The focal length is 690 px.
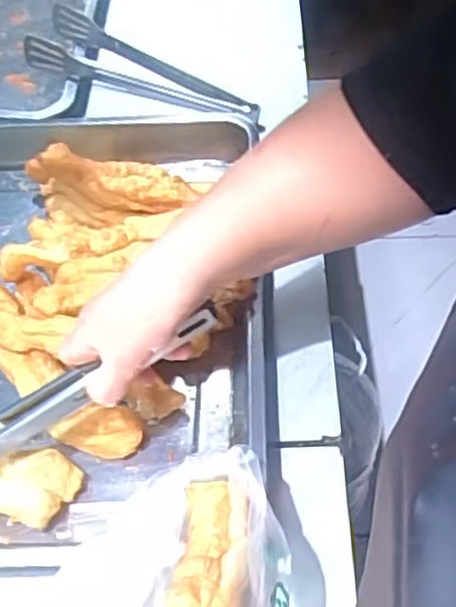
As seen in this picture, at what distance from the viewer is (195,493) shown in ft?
1.553

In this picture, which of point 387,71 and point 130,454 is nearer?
point 387,71

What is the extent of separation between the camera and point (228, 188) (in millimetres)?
430

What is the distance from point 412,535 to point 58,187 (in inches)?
25.11

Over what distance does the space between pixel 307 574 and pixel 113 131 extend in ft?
1.729

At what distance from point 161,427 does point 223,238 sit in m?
0.231

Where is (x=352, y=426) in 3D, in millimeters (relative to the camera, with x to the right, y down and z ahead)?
(199, 198, 1078)

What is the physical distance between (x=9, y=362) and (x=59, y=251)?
113 mm

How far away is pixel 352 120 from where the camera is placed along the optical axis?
386 millimetres

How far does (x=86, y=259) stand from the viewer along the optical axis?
658 millimetres

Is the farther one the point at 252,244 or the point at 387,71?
the point at 252,244

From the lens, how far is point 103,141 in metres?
0.804

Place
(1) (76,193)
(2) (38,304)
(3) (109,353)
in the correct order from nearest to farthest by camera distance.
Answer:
(3) (109,353), (2) (38,304), (1) (76,193)

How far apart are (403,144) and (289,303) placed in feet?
1.070

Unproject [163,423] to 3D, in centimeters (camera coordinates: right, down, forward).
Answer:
(-5.6, 10.7, 60.4)

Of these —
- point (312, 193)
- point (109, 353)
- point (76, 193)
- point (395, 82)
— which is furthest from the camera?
point (76, 193)

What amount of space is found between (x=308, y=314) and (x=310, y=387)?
8.5cm

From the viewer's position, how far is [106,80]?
860 mm

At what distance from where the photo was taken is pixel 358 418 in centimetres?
108.3

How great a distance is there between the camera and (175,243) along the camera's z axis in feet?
1.472

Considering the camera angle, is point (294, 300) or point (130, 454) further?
point (294, 300)

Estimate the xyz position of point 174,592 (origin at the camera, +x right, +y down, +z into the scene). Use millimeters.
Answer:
(-32, 175, 407)

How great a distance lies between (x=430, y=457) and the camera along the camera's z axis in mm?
209
